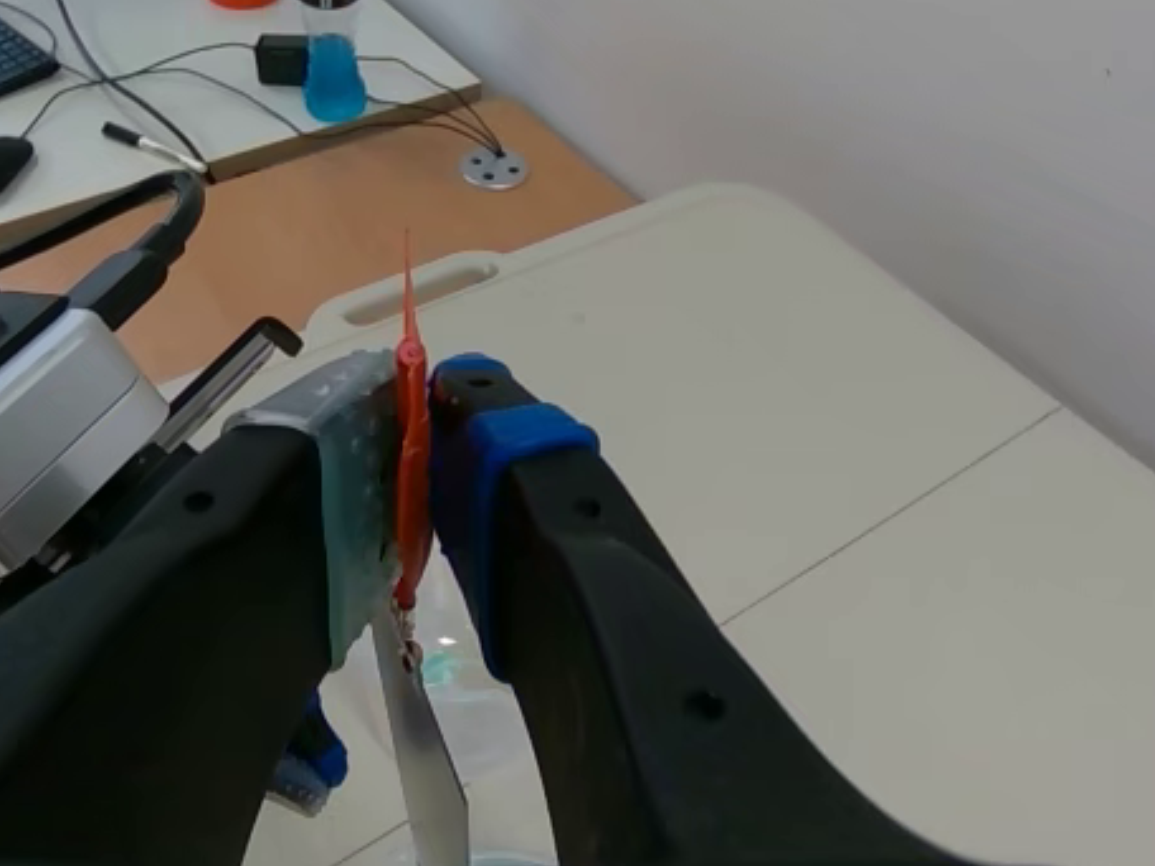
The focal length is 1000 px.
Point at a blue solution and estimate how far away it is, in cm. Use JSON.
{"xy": [338, 97], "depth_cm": 113.0}
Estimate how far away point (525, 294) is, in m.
0.613
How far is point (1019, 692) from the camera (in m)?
0.446
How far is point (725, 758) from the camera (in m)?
0.061
